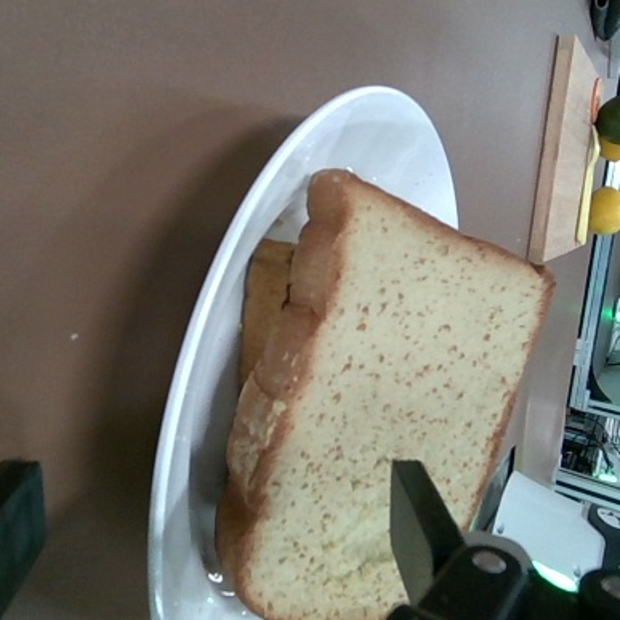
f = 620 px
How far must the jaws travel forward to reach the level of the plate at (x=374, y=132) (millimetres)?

around 62 millimetres

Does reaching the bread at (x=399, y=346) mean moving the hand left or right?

right

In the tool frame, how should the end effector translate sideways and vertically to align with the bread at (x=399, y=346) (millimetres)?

55 millimetres to the right and 27 millimetres up

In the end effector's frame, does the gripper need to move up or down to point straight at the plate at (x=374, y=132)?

up

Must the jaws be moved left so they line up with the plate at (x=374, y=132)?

no

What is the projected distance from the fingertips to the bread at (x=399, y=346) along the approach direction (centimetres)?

around 3.4 centimetres

